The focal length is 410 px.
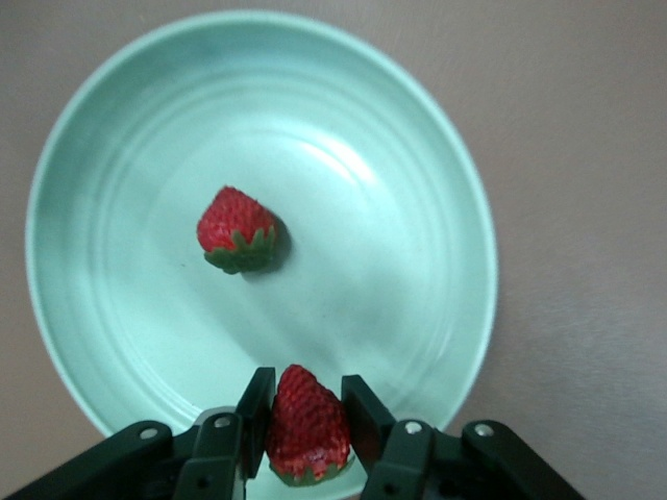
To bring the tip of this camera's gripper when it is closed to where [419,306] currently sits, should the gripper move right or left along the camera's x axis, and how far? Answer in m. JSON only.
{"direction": "right", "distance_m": 0.044}

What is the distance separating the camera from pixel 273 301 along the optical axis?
0.590 ft

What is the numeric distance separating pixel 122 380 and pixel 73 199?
0.285 feet

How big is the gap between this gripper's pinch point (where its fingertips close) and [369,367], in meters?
0.029

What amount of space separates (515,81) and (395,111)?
0.049 m

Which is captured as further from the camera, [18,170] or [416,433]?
[18,170]

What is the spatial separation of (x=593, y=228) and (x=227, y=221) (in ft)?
0.461

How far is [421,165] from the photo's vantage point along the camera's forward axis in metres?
0.153

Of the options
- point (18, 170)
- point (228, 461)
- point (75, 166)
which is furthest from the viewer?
point (18, 170)

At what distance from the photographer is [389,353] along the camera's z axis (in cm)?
16.9

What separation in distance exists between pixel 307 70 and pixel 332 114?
0.019 m

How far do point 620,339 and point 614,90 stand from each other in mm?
95

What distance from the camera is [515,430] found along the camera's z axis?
6.70 inches

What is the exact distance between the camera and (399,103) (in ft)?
0.483

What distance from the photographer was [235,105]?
6.71 inches

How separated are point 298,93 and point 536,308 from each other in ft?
0.426

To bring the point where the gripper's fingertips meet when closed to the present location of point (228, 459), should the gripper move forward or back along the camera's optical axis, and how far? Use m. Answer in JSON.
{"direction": "back", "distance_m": 0.069}

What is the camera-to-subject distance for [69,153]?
0.173m

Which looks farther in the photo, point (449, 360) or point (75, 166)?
point (75, 166)

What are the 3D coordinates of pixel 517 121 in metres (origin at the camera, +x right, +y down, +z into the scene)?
(0.070, -0.052, 0.156)

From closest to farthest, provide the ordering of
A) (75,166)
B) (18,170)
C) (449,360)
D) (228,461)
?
(228,461) → (449,360) → (75,166) → (18,170)

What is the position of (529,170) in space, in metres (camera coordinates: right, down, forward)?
(0.075, -0.033, 0.157)

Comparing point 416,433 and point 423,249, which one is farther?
point 423,249

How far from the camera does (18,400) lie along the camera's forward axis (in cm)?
22.4

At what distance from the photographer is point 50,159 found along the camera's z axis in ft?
0.557

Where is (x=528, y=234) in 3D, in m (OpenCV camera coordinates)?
(0.076, -0.008, 0.160)

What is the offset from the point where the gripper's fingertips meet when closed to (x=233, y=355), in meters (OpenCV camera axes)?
(-0.037, -0.016, 0.021)
